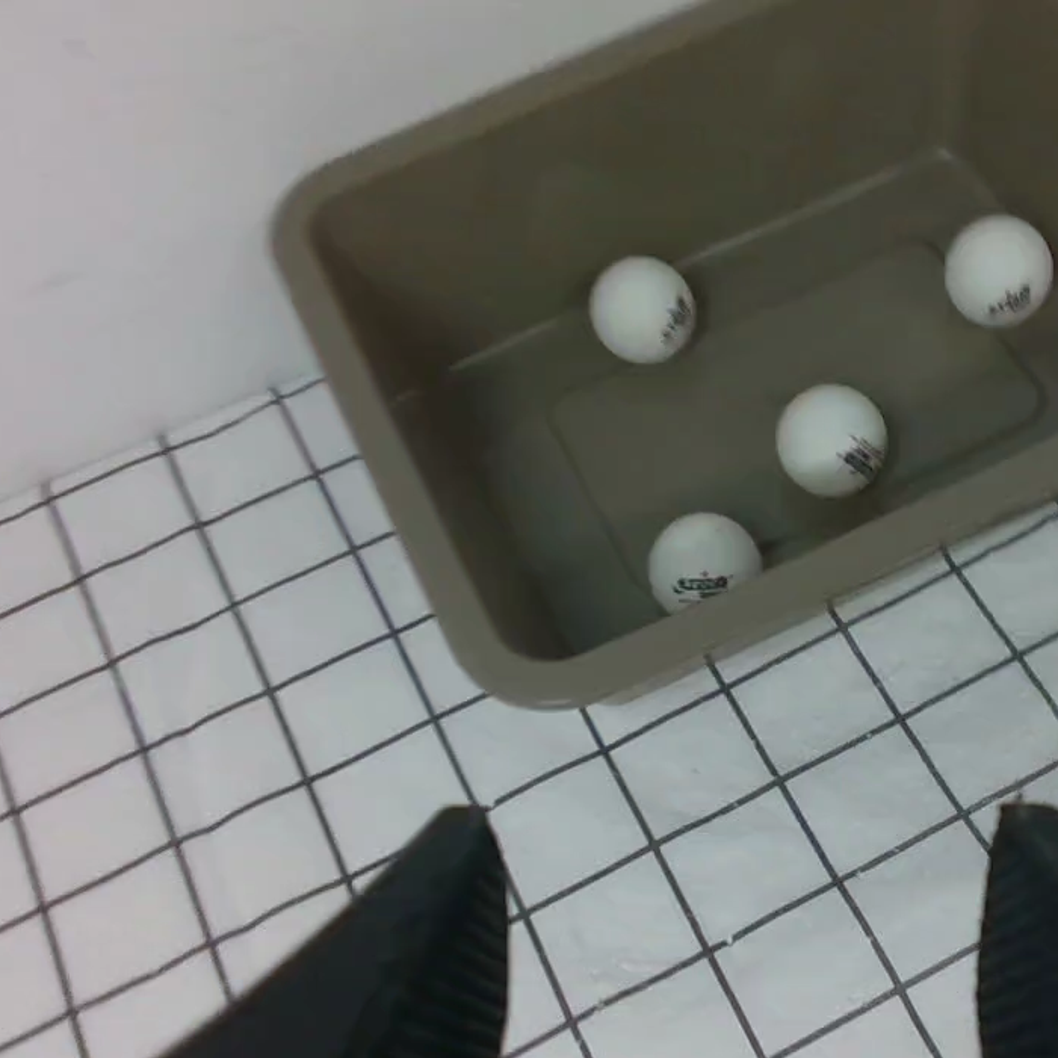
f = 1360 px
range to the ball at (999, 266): 54 cm
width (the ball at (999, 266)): 4 cm
